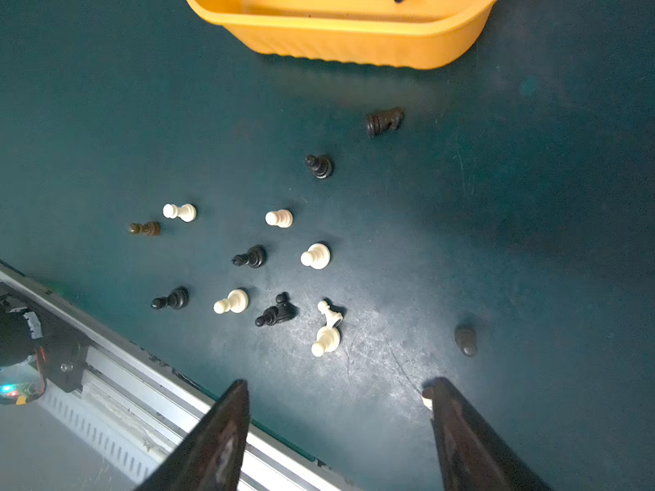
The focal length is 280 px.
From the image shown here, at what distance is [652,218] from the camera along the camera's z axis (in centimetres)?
18.2

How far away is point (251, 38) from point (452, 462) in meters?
0.293

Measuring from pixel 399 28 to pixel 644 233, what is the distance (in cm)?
20.8

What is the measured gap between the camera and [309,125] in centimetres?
25.9

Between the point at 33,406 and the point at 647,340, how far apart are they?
26.52 inches

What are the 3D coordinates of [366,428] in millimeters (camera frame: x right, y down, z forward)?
(35, 151, 246)

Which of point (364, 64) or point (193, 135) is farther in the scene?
point (193, 135)

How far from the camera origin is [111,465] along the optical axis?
1.123 feet

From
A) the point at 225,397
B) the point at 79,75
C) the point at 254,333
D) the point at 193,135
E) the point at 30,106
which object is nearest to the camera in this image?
the point at 225,397

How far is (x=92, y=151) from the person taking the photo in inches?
13.86

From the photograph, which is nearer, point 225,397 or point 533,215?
point 225,397

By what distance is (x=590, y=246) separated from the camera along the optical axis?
193mm

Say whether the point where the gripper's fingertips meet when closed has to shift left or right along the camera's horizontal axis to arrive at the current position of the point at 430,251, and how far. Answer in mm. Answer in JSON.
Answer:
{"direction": "right", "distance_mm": 84}

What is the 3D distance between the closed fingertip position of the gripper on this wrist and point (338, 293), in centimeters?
15.7

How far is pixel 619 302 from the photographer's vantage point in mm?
188

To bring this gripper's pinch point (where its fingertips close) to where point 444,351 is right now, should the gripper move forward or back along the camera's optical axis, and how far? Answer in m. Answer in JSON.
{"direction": "forward", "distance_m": 0.129}

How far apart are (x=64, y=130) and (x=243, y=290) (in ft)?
1.091

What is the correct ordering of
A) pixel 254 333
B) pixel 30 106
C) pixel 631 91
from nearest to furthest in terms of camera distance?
1. pixel 631 91
2. pixel 254 333
3. pixel 30 106

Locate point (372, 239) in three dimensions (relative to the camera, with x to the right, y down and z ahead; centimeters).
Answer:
(4.0, -0.5, 24.1)

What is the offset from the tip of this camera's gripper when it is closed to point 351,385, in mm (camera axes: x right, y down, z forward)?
(20, 68, 154)

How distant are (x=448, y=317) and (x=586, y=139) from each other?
0.507 feet

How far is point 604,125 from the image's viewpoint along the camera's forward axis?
0.189 metres

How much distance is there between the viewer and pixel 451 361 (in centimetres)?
22.3

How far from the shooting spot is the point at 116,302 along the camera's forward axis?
1.126ft

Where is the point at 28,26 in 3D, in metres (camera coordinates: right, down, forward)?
(-0.420, -0.287, 0.389)

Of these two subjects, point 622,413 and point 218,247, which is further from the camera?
point 218,247

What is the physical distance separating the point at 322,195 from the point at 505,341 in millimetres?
186
